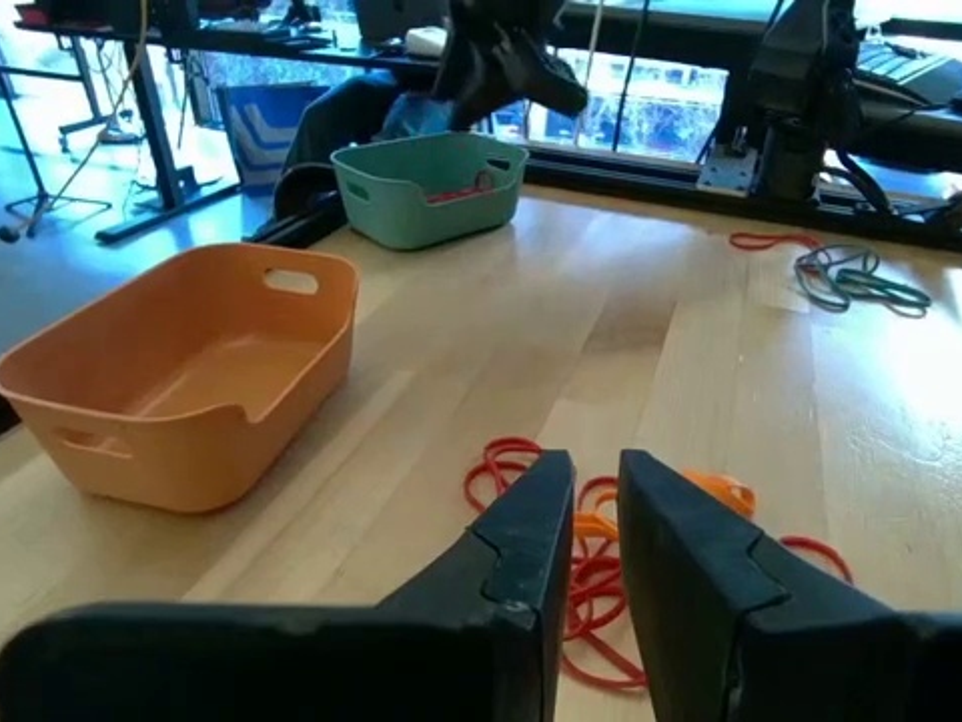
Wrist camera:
Q1. I'd like to know the width of the orange plastic tub.
A: 41.3 centimetres
B: 25.0 centimetres
C: 15.2 centimetres
D: 9.2 centimetres
A1. C: 15.2 centimetres

